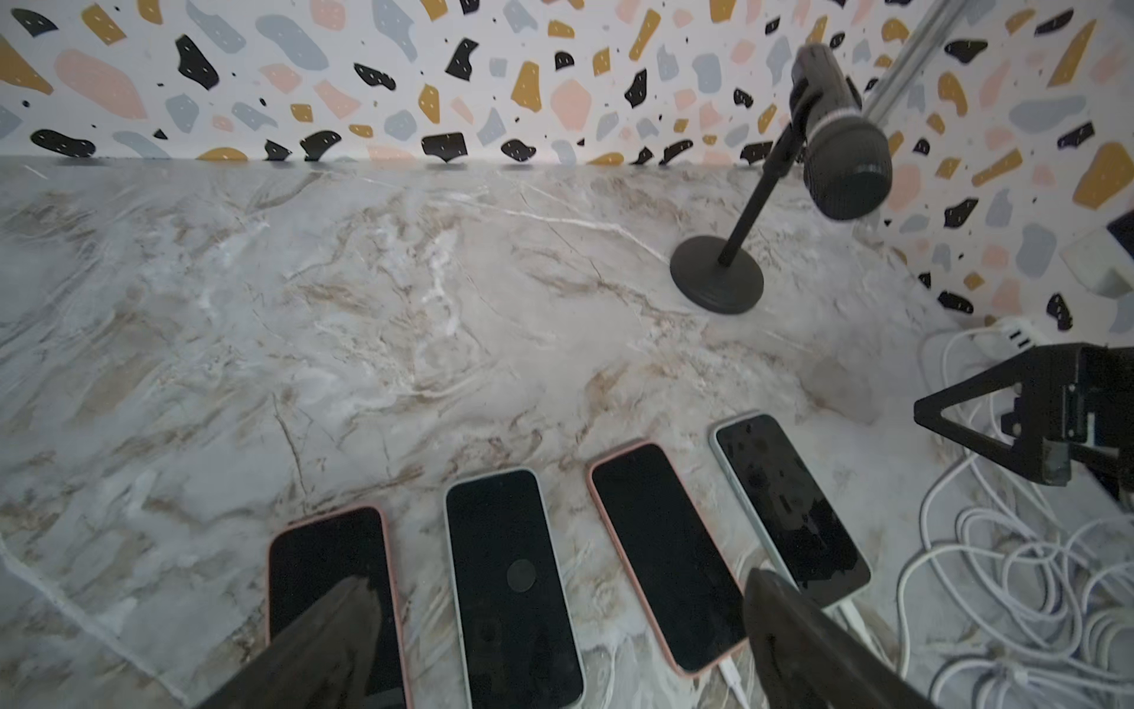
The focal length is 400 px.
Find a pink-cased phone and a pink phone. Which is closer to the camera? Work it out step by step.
Pink-cased phone: at (620, 451), depth ≈ 33.4 cm
Pink phone: at (687, 586), depth ≈ 29.0 cm
Comparison: 29.0 < 33.4
Answer: pink phone
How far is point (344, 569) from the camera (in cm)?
25.9
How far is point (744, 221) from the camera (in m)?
0.42
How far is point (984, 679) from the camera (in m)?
0.30
